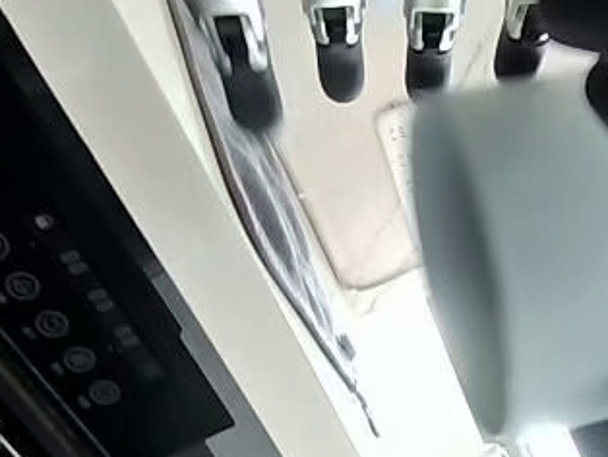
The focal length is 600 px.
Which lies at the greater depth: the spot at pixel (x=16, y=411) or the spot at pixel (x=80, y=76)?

spot at pixel (x=16, y=411)

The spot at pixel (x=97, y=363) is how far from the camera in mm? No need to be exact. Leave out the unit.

376

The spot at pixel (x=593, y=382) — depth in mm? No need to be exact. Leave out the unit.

121

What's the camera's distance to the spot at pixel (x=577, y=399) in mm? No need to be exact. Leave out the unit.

123

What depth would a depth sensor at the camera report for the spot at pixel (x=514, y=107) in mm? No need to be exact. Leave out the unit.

114

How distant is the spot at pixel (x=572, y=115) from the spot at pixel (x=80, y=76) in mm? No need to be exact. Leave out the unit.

215

